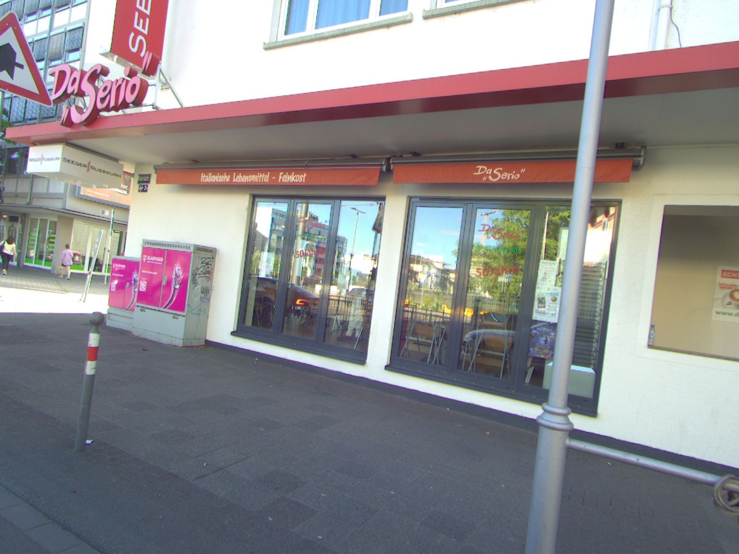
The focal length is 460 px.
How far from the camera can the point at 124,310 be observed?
348 inches

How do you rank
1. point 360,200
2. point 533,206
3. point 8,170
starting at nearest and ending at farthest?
point 533,206 < point 360,200 < point 8,170

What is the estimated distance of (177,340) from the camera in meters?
7.73

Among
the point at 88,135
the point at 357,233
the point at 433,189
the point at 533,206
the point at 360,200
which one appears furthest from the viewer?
the point at 357,233

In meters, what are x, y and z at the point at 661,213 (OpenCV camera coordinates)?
(3.17, -0.66, 5.00)

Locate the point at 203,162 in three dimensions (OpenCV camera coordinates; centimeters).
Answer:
(-308, -205, 850)

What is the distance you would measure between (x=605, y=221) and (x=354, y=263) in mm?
9588

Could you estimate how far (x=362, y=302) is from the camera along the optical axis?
7.78 metres

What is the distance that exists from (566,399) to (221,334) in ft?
18.4

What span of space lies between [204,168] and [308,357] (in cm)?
365

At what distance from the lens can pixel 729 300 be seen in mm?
6273

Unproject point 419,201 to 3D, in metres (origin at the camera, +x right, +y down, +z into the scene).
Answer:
(0.69, -1.02, 6.44)

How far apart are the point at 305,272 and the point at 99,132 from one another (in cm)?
795

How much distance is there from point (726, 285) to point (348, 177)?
17.8ft

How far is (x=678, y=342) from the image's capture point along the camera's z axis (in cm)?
649

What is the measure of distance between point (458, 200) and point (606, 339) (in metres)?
2.45

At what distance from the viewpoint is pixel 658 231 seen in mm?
5017

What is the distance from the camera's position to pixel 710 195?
15.8 feet

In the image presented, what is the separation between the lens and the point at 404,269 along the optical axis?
641 centimetres

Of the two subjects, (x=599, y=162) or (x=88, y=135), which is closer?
(x=599, y=162)

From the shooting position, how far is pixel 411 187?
644 cm

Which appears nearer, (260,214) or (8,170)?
(260,214)

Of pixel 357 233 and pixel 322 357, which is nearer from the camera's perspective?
pixel 322 357
